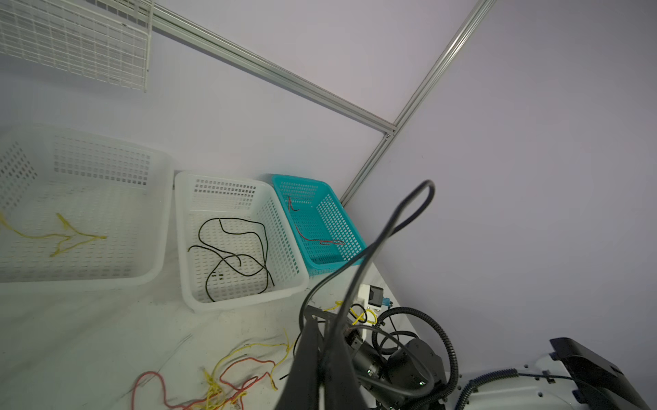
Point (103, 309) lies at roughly 40.5 centimeters from the camera.
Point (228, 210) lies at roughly 69.0 centimeters from the camera.
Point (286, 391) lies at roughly 6.1 centimeters from the camera.
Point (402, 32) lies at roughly 67.4 centimeters from the camera.
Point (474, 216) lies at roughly 71.8 centimeters from the camera.
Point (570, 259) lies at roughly 55.9 centimeters from the camera.
